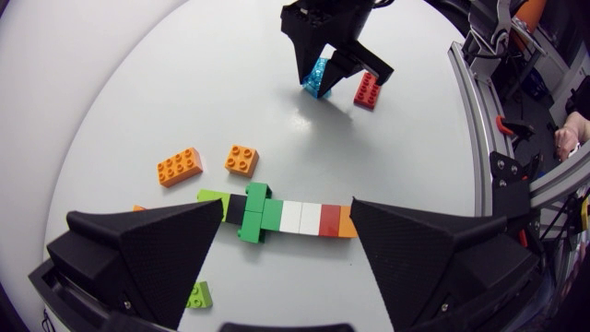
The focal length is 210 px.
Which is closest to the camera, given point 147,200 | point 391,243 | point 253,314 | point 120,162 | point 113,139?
point 391,243

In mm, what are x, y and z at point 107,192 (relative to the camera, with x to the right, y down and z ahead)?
(-317, 75, 267)

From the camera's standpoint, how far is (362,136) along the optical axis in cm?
26.1

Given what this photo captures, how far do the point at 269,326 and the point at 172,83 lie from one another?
1.403 ft

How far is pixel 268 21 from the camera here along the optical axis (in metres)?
0.413

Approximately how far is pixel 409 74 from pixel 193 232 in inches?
15.05

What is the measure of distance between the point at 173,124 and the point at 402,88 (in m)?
0.378

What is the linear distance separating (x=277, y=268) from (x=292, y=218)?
0.065 meters

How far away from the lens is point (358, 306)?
0.563 feet

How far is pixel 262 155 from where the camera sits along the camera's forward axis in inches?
10.45

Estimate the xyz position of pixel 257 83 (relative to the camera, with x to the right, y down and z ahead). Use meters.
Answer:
(-0.044, -0.107, 0.323)

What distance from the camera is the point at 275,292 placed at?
190 millimetres

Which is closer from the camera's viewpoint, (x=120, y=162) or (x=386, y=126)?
(x=386, y=126)

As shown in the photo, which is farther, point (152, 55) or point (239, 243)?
point (152, 55)

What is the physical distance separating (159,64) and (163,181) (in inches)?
12.72

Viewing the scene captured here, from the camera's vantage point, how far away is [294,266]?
20.2 cm

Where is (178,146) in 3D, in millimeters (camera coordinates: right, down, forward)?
(-161, -6, 288)

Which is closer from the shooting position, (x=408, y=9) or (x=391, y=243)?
(x=391, y=243)

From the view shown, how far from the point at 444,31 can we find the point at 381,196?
0.508m

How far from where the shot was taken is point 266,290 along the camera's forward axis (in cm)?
19.3

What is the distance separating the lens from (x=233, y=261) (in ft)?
0.690

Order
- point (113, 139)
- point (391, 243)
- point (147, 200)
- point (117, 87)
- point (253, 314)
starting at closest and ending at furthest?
point (391, 243) < point (253, 314) < point (147, 200) < point (113, 139) < point (117, 87)

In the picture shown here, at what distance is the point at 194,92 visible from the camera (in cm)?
33.4
